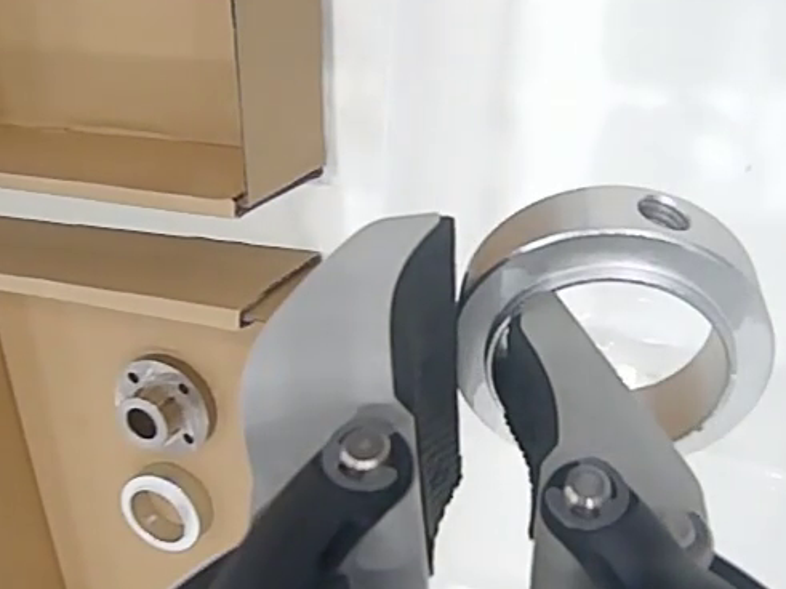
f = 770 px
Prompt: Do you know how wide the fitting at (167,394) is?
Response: About 46 mm

